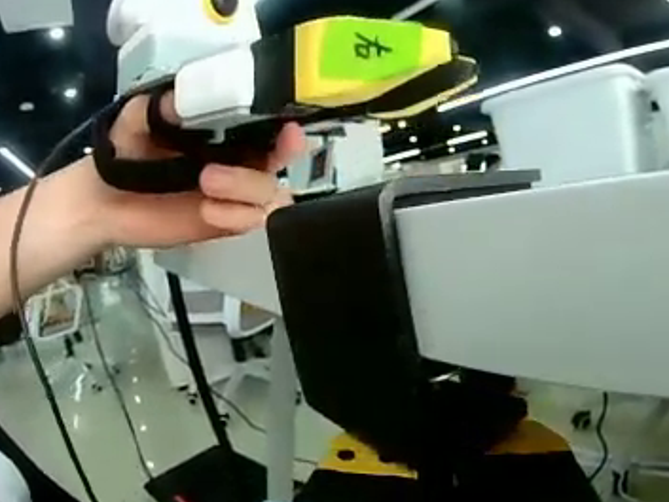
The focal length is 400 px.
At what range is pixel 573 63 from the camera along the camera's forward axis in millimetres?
4254

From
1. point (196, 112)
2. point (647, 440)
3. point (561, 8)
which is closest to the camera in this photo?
point (196, 112)

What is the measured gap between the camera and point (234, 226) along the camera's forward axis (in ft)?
0.666

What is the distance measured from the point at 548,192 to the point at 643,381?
25mm

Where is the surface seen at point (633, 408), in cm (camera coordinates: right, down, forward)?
(85.2, 51.3, 89.4)

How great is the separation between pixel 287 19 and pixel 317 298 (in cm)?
459.7

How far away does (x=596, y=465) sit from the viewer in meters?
0.759

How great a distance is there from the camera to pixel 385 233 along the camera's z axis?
0.204 ft

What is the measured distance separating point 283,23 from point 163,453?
13.597 feet

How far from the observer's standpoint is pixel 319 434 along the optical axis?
1.420 m

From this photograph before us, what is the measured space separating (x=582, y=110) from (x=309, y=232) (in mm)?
944

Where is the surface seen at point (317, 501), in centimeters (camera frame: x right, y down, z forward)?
(-0.7, 4.9, 6.9)

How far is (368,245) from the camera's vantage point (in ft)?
0.214

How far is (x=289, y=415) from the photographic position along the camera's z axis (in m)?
0.786

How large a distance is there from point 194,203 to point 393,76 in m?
0.131

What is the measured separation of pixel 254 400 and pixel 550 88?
166.9 centimetres

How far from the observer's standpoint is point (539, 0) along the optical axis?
3196 mm

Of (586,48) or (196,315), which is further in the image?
(586,48)

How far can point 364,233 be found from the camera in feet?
0.215

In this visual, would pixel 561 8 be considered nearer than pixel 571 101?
No

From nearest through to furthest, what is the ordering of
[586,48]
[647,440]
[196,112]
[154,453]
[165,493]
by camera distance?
1. [196,112]
2. [647,440]
3. [165,493]
4. [154,453]
5. [586,48]

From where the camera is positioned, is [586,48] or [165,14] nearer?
[165,14]

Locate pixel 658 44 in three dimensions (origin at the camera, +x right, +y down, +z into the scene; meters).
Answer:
(3.916, -2.662, 3.317)
